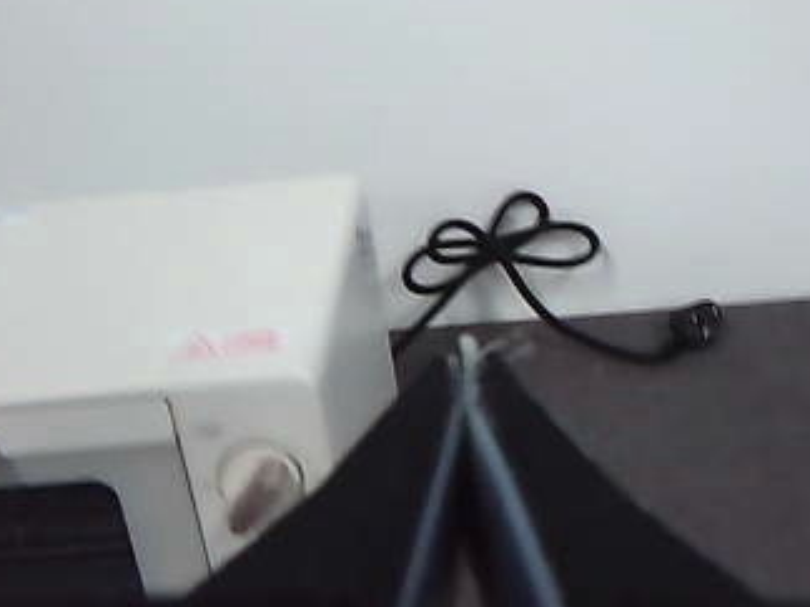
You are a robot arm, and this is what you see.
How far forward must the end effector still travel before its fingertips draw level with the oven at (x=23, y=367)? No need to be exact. Looks like 32 cm.
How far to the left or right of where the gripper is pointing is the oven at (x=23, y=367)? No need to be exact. Roughly 20 cm left for the oven at (x=23, y=367).
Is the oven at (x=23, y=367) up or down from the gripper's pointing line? Go down.
